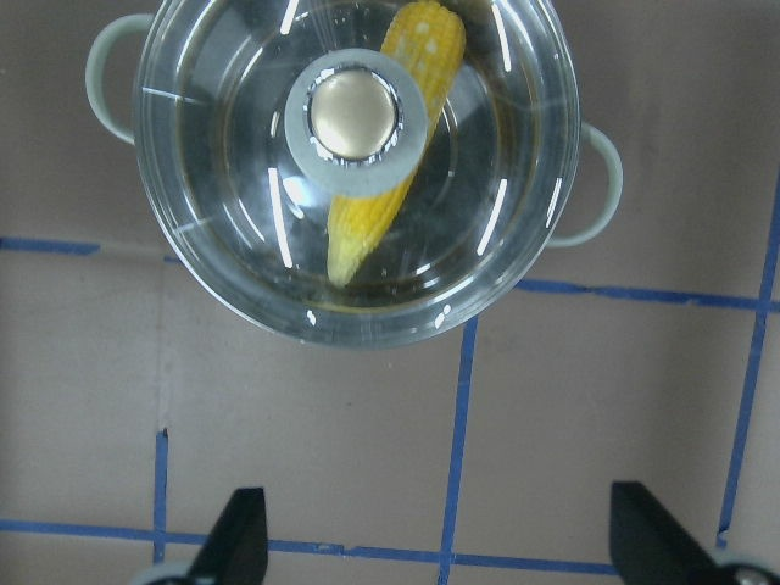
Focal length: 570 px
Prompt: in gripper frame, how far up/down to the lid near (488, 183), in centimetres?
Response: You'd move 10.6cm up.

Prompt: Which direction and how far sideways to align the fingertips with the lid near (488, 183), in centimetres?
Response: Roughly 5.3cm right for the lid near (488, 183).

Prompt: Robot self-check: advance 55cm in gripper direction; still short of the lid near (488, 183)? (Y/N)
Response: N

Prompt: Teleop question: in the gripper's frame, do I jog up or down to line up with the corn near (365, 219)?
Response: It's up.

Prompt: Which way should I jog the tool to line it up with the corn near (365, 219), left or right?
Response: Left, no doubt.

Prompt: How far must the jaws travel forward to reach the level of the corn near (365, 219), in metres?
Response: 0.210m.

